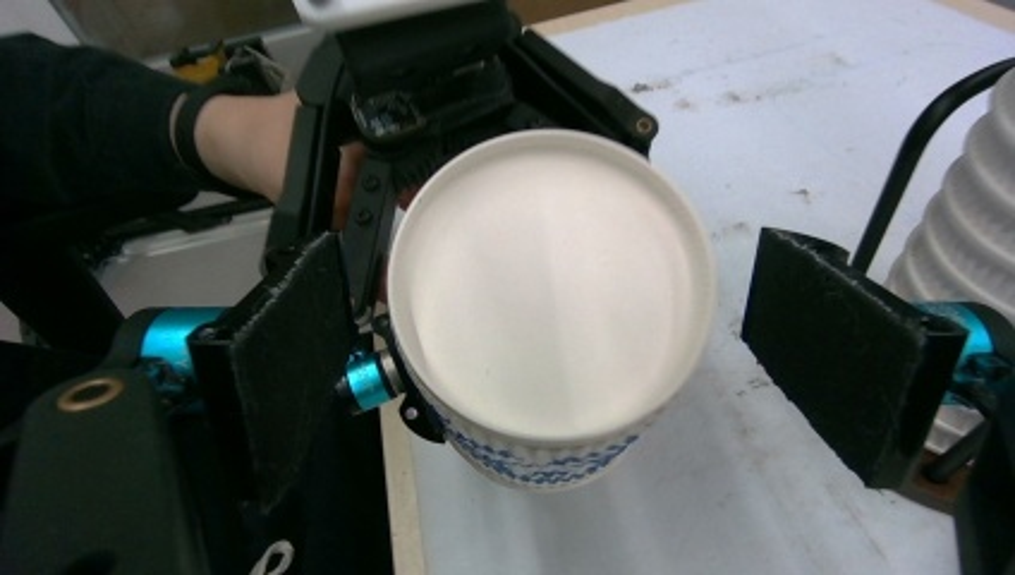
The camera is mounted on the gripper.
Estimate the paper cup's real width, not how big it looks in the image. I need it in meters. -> 0.055 metres
